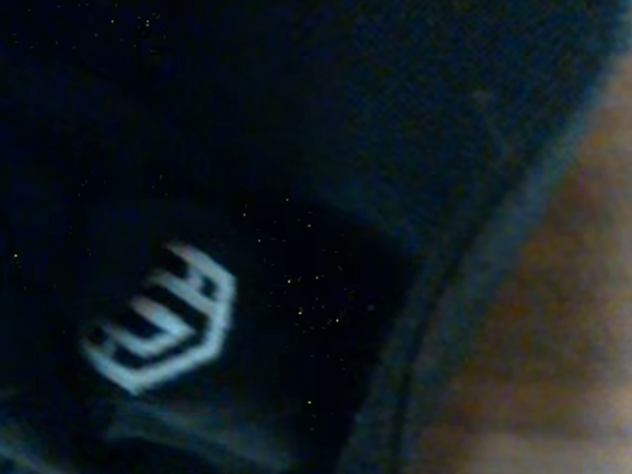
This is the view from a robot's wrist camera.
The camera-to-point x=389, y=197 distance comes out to 11 cm.
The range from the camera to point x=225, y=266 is 11 cm.
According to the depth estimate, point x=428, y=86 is 11 cm from the camera.
